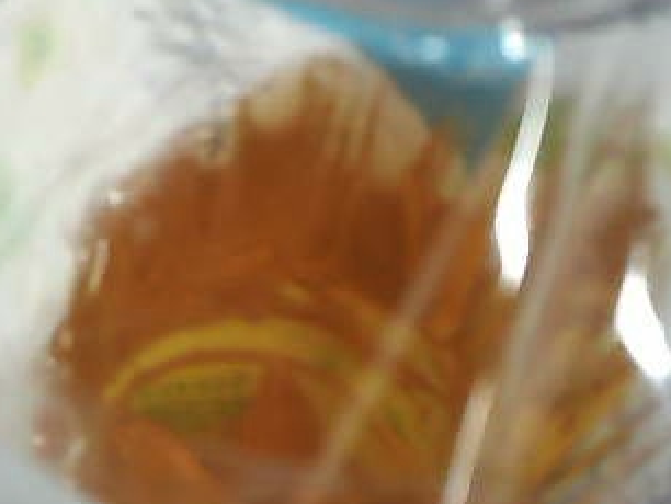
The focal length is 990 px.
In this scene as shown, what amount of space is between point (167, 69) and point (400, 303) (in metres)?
0.083

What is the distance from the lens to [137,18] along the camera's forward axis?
0.840ft

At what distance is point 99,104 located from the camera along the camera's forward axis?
25.1 cm

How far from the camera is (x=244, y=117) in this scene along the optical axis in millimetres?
237

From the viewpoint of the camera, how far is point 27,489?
0.319 ft

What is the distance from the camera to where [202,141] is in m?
0.236

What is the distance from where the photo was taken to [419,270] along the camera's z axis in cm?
24.6

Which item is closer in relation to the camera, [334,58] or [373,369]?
[373,369]

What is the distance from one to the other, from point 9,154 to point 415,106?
4.18 inches

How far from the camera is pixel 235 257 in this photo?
0.233 m

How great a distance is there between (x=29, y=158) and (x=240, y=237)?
0.064 meters

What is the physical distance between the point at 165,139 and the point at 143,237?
0.025m

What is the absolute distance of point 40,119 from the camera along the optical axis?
0.255m

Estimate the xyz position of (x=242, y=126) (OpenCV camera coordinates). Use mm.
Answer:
(-22, -30, 237)

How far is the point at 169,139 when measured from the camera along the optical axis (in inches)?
9.43

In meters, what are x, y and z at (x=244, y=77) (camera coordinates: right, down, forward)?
(-0.023, -0.043, 0.244)

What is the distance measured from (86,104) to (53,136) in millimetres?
12

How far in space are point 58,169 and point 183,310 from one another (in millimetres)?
51

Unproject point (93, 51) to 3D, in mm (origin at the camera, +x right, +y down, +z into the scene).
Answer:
(-64, -53, 256)
